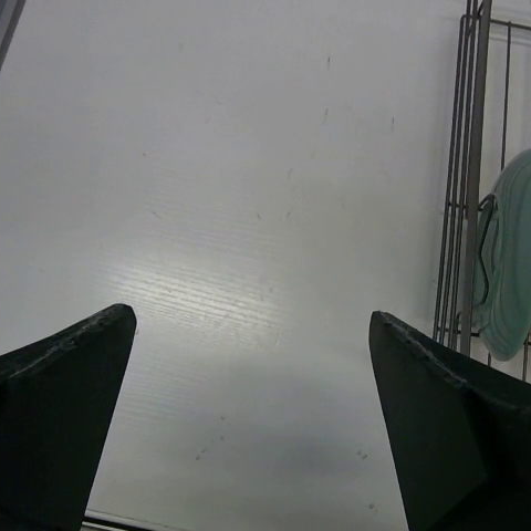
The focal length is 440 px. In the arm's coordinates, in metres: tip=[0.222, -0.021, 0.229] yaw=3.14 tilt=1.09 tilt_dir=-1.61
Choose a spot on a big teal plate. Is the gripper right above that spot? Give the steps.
Big teal plate: at (513, 246)
Spot straight below the gripper: (241, 342)
Offset right in the image ≈ 0.161 m
Offset up in the image ≈ 0.053 m
Image right, in the arm's axes = (cos(yaw), sin(yaw)) = (cos(3.14), sin(3.14)) = (-1.000, 0.002)
Image up, in the arm's axes = (-sin(yaw), cos(yaw)) = (-0.002, -1.000)
Move = offset right * image right + offset up * image up = 0.161 * (-1.000, 0.002) + 0.053 * (-0.002, -1.000) = (-0.161, -0.053) m
Goal = tip + move = (0.222, -0.021) + (-0.161, -0.053) = (0.061, -0.074) m
Length of the move = sqrt((-0.161)^2 + (-0.053)^2) = 0.169 m
Lined up (within 0.02 m)? 0.169 >= 0.02, so no
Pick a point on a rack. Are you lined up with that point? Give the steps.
Rack: at (516, 104)
Spot straight below the gripper: (241, 342)
Offset right in the image ≈ 0.259 m
Offset up in the image ≈ 0.225 m
Image right, in the arm's axes = (cos(yaw), sin(yaw)) = (cos(3.14), sin(3.14)) = (-1.000, 0.002)
Image up, in the arm's axes = (-sin(yaw), cos(yaw)) = (-0.002, -1.000)
Move = offset right * image right + offset up * image up = 0.259 * (-1.000, 0.002) + 0.225 * (-0.002, -1.000) = (-0.259, -0.224) m
Goal = tip + move = (0.222, -0.021) + (-0.259, -0.224) = (-0.037, -0.245) m
Length of the move = sqrt((-0.259)^2 + (-0.224)^2) = 0.342 m
Lined up (within 0.02 m)? 0.342 >= 0.02, so no
